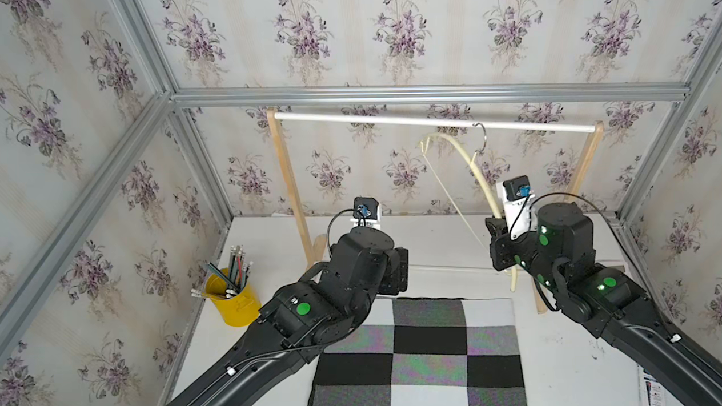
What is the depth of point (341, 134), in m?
1.080
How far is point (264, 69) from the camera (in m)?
0.953
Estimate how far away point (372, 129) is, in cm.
107.6
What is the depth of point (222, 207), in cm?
121.0
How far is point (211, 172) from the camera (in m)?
1.128
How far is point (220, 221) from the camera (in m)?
1.244
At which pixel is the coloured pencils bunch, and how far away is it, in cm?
(235, 282), 96.2 cm
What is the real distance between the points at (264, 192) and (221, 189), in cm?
11.4
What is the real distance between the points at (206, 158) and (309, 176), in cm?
26.5
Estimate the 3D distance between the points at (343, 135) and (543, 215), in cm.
68.8
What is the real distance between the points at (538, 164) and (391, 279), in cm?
71.5
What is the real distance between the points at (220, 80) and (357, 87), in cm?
31.4
